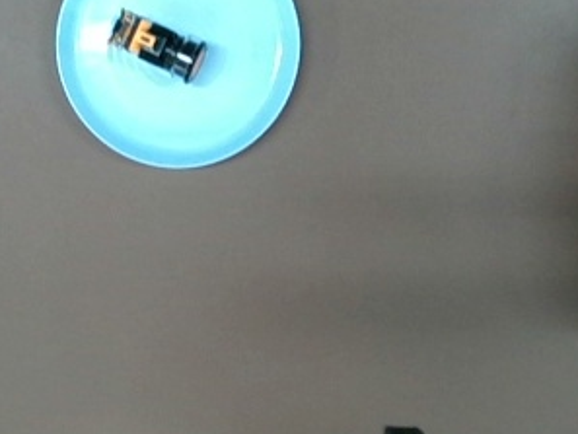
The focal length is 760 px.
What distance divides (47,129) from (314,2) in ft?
0.76

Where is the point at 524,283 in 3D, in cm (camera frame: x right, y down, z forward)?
(18.8, 5.3, 63.3)

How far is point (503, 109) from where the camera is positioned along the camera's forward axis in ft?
2.00

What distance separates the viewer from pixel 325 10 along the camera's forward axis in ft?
1.92

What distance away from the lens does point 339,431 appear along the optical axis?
639 mm

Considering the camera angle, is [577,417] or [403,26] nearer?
[403,26]

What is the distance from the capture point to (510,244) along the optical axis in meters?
0.63

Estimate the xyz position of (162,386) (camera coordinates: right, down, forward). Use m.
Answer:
(-0.105, 0.139, 0.620)

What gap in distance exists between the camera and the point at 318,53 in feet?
1.94

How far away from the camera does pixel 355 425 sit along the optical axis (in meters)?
0.64

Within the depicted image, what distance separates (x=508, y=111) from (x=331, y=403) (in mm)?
275

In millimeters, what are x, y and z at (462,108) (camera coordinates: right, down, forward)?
(134, -86, 607)

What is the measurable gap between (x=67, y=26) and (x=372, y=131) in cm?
25.1

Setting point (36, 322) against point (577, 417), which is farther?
point (577, 417)

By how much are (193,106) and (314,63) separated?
0.10 metres

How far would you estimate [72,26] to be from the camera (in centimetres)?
55.9

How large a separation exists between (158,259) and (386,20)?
260 mm

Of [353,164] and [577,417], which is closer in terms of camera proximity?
[353,164]

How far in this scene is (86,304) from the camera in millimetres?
604

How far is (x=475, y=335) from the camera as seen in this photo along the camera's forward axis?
637 millimetres

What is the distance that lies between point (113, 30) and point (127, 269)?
19.0 cm
